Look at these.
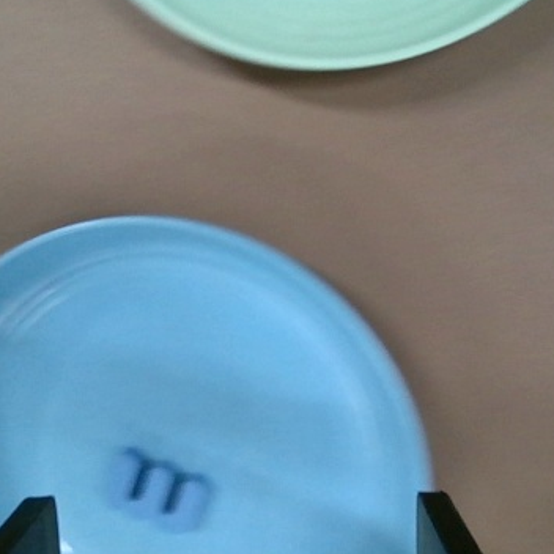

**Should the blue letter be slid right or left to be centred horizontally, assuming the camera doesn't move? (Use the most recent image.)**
Right

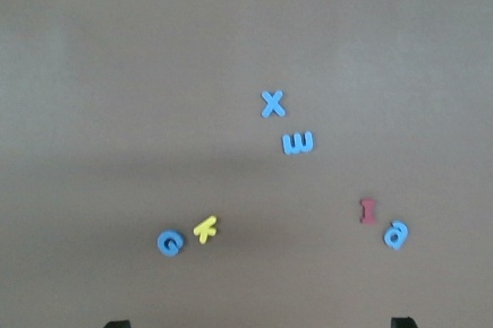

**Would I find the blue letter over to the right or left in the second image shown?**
Right

